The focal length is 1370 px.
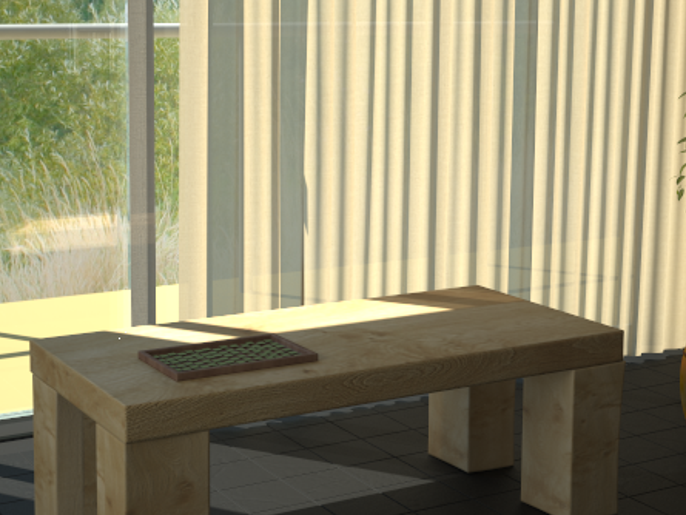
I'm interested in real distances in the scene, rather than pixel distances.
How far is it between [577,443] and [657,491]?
35 centimetres

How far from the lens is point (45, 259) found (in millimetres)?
3385

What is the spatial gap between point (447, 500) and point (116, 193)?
1137 mm

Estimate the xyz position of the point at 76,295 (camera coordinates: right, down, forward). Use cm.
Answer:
(-67, 9, 344)

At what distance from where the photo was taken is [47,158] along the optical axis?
3343 mm

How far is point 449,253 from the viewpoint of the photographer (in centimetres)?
377

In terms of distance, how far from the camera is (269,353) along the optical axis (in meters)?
2.66

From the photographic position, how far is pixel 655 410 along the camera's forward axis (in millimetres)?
3695

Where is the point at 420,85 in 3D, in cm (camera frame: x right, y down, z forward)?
(20, -46, 361)

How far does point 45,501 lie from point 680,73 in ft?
7.70

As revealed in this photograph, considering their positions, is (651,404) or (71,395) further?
(651,404)

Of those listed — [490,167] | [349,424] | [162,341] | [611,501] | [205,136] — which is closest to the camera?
[162,341]

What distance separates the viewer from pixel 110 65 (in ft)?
11.1

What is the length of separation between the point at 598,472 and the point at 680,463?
0.45 meters

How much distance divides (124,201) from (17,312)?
382 mm

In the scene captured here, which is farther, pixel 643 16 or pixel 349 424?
pixel 643 16

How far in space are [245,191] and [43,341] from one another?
0.81 meters

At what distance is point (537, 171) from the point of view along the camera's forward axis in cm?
389

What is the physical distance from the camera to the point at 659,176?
411 centimetres

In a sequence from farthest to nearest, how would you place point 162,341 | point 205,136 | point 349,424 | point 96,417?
1. point 349,424
2. point 205,136
3. point 162,341
4. point 96,417

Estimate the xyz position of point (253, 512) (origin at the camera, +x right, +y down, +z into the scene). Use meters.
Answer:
(-0.19, 0.54, 2.95)

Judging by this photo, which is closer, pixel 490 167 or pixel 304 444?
pixel 304 444

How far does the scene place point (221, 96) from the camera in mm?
3332
